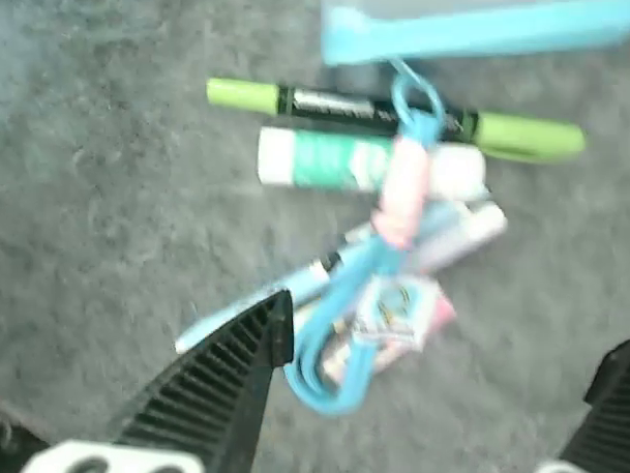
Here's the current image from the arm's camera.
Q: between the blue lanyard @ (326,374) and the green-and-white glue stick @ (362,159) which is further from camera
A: blue lanyard
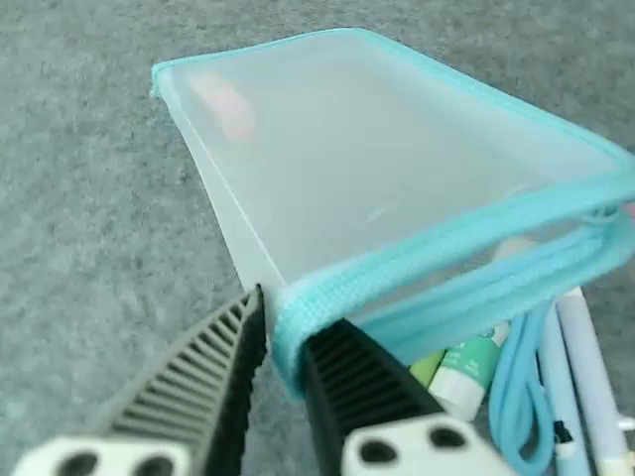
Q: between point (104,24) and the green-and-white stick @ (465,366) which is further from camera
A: point (104,24)
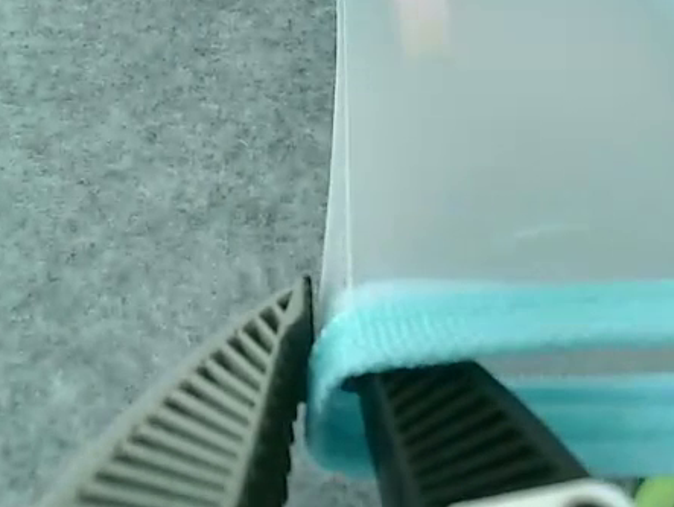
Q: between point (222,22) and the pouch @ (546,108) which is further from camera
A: point (222,22)
